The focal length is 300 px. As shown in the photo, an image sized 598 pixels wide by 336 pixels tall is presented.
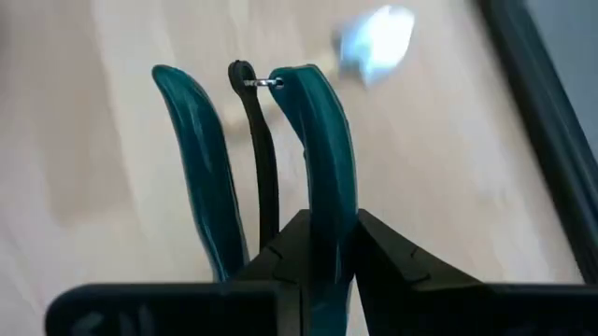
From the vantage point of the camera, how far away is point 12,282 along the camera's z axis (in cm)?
18.1

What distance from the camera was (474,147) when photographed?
0.780 feet

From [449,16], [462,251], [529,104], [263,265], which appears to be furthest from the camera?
[449,16]

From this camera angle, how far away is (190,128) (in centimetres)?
9.0

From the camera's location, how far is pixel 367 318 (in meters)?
0.083

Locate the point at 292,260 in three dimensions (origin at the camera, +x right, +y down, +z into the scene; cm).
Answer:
(-0.2, 2.0, 6.7)

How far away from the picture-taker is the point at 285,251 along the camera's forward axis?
0.072m

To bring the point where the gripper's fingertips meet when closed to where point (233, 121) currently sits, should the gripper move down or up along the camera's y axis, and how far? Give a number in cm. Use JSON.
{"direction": "up", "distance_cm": 5.5}

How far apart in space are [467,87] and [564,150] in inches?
3.37

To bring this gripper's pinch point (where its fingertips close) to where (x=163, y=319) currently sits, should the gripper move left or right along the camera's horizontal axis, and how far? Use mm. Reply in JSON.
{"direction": "left", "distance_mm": 27}

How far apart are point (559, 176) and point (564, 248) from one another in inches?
2.16

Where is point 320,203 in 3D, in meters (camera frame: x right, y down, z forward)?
(0.006, 0.009, 0.089)

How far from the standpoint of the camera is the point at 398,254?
69 mm

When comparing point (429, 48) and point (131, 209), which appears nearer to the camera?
point (131, 209)

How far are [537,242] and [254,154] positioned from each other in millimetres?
222

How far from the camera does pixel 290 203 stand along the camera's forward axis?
0.211 meters

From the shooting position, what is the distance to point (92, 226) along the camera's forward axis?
7.56 inches

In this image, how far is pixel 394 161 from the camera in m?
0.227

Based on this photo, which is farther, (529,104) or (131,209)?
(529,104)

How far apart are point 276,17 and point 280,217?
0.159 m

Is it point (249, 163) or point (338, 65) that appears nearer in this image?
point (249, 163)

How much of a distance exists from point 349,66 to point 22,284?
263 millimetres

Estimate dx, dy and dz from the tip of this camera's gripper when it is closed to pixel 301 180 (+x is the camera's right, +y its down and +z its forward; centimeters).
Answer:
(-1.0, -1.2, 10.6)

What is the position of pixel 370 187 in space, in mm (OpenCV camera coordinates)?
(51, 11, 221)

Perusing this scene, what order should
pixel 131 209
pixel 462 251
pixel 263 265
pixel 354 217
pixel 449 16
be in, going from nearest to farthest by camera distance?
pixel 263 265, pixel 354 217, pixel 131 209, pixel 462 251, pixel 449 16

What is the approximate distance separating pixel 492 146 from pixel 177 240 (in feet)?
0.811

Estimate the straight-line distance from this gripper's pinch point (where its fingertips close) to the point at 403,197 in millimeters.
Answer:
130
